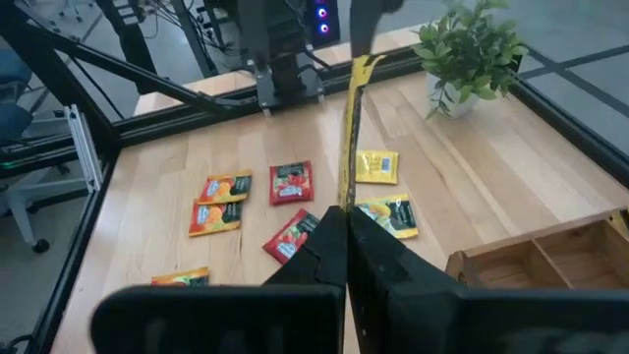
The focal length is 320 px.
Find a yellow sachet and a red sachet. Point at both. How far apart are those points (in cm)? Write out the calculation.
Yellow sachet: at (376, 162), depth ~ 47.6 cm
Red sachet: at (291, 176), depth ~ 48.4 cm
Offset in the image plane ~ 13.0 cm
Depth offset = 48.4 - 47.6 = 0.8 cm
Total distance = sqrt(offset in the image plane**2 + depth offset**2) = sqrt(13.0**2 + 0.8**2) = 13.0 cm
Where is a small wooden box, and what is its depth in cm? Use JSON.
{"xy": [575, 259], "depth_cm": 33.0}
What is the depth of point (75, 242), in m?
0.472
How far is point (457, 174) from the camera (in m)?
0.440
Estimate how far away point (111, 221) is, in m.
0.491
